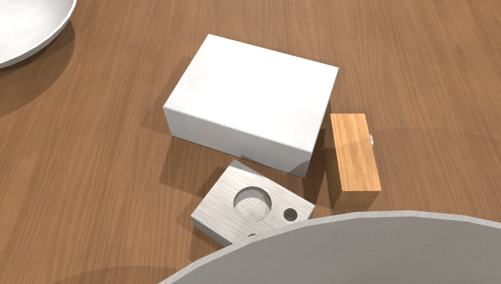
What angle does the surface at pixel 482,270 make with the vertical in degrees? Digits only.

2

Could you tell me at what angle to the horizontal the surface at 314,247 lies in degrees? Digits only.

89

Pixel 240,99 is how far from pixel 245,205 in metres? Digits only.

0.09

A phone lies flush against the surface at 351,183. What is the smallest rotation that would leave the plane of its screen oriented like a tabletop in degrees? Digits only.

0

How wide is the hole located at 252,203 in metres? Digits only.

0.03

